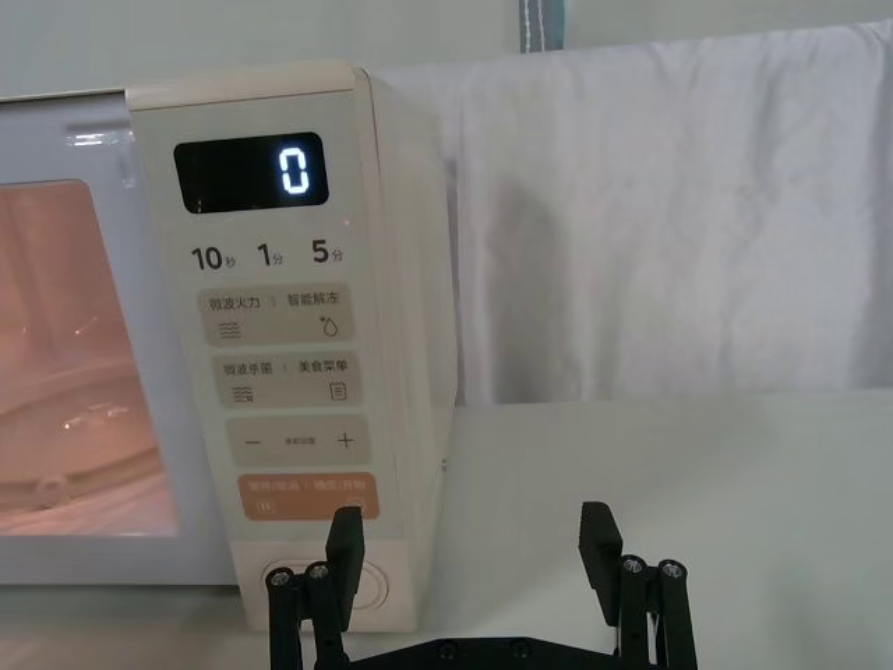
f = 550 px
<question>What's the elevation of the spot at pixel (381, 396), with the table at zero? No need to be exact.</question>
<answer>It's 13 cm up.</answer>
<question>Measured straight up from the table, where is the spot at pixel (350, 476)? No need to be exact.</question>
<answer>It's 10 cm up.</answer>
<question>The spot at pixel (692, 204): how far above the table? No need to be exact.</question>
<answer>It's 16 cm up.</answer>
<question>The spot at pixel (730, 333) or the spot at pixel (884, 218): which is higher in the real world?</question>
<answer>It's the spot at pixel (884, 218).</answer>
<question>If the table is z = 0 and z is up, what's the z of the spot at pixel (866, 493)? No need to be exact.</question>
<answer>It's 0 cm up.</answer>
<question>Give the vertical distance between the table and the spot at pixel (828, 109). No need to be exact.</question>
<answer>Its height is 23 cm.</answer>
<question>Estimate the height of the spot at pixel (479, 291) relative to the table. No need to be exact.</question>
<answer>Its height is 8 cm.</answer>
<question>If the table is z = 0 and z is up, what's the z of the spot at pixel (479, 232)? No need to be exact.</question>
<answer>Its height is 14 cm.</answer>
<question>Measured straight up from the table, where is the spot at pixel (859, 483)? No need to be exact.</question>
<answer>Its height is 0 cm.</answer>
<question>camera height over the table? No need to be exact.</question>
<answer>The camera is at 22 cm.</answer>
